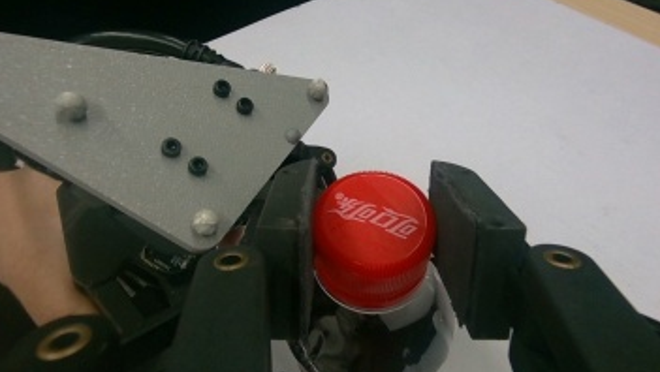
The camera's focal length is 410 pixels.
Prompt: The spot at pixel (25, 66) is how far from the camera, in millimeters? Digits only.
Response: 96

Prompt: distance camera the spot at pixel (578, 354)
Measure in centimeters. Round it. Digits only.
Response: 5

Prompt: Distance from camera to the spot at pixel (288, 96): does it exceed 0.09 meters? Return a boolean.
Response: True

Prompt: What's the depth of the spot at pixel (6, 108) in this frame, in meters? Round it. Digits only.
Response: 0.09

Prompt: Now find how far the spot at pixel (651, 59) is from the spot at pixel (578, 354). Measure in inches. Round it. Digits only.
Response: 19

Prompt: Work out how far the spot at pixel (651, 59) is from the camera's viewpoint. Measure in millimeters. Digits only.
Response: 400

